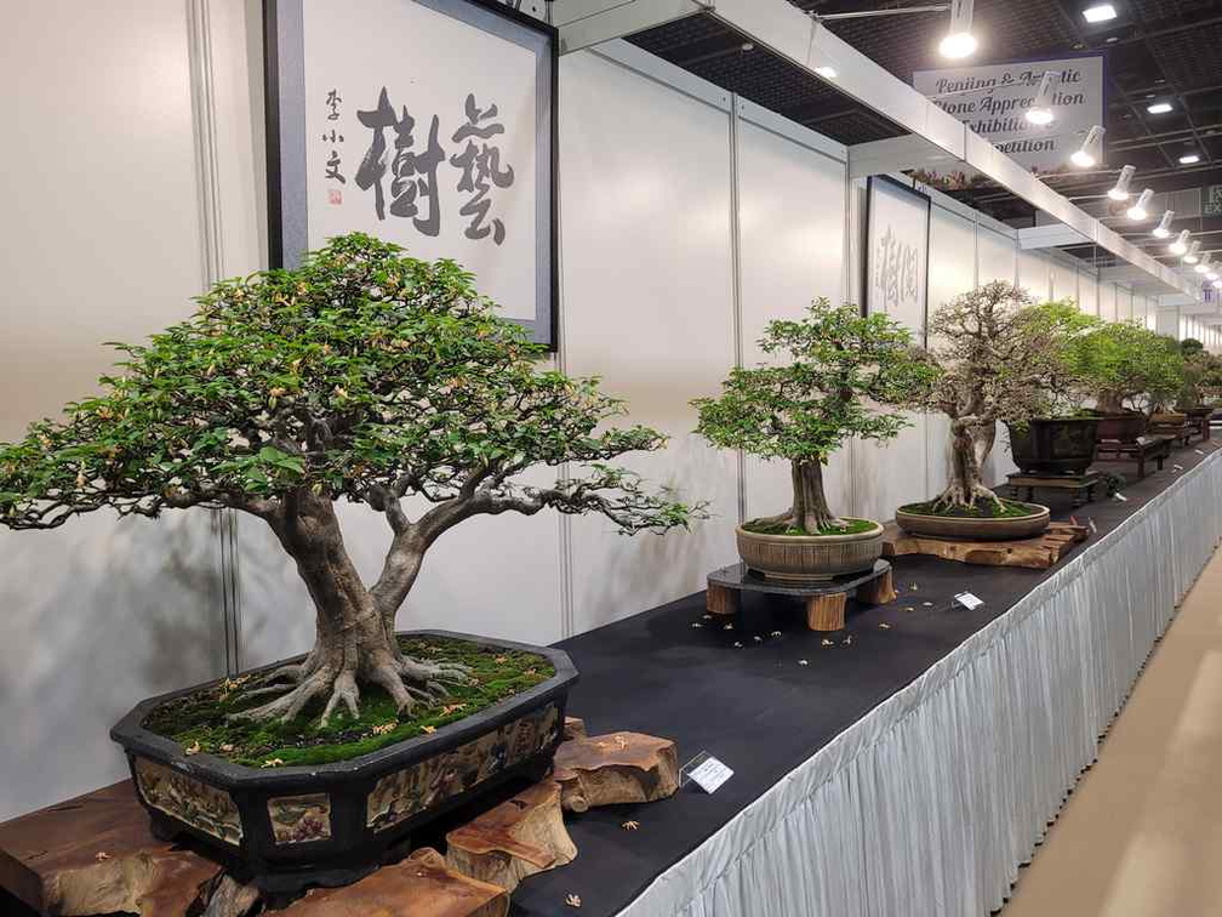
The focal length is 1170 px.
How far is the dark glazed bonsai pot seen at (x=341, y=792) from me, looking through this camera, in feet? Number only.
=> 5
